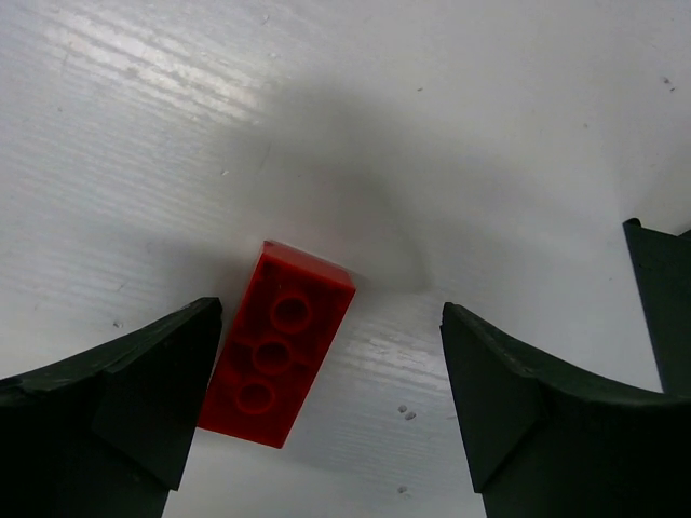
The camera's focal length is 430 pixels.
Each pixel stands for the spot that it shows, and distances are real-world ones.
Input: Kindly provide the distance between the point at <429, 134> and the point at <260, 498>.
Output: ~16cm.
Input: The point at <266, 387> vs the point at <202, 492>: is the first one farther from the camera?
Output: No.
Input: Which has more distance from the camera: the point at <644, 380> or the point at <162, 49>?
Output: The point at <644, 380>.
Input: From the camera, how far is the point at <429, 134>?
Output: ~15cm.
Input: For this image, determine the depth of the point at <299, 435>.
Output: ~17cm.
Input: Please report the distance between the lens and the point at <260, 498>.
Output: ~18cm.
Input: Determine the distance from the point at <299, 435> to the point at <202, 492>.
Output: ~5cm.
